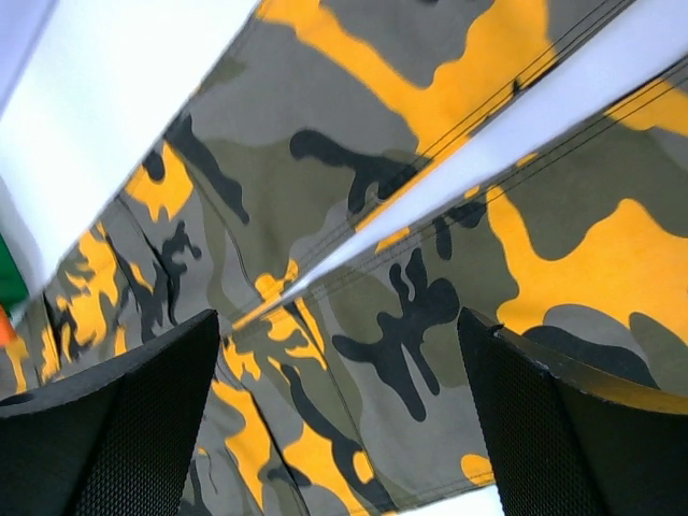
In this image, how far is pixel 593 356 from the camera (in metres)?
0.258

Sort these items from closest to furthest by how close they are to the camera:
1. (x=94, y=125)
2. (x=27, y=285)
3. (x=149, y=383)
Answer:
1. (x=149, y=383)
2. (x=94, y=125)
3. (x=27, y=285)

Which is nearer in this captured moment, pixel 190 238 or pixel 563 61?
pixel 563 61

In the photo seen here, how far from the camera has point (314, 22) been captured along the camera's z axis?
0.309 metres

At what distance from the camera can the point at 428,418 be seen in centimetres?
31.8

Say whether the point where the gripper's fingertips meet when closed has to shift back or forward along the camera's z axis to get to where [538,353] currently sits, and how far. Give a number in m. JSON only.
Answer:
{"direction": "back", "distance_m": 0.048}

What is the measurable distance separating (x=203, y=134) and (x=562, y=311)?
0.322m

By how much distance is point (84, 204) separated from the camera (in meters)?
0.479

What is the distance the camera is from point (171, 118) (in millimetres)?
393

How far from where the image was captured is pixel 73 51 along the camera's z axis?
17.55 inches

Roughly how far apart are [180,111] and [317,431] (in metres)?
0.316

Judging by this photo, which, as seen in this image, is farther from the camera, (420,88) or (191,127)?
(191,127)

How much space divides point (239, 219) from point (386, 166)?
5.73 inches

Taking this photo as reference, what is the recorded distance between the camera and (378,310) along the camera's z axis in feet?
1.057

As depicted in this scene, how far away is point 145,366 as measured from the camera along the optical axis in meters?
0.094

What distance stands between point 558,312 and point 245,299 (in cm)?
25.3

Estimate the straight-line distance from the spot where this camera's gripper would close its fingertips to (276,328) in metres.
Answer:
0.232

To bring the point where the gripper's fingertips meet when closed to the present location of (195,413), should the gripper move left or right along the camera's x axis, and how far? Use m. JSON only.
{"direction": "left", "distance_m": 0.042}

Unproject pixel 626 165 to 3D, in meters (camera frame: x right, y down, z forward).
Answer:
(0.161, -0.053, 0.235)

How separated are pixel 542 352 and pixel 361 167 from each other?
23.1cm

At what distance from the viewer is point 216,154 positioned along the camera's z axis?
0.373 m

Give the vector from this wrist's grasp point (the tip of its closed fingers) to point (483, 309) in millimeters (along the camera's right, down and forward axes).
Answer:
(98, 13, 136)

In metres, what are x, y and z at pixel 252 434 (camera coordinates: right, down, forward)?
(-0.087, 0.170, 0.404)

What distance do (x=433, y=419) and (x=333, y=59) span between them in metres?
0.278

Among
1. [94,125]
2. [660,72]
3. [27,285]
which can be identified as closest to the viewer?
[660,72]

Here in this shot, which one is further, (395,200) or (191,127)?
(191,127)

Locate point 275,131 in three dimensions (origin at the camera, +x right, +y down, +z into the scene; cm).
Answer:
(-5.4, -10.3, 34.1)
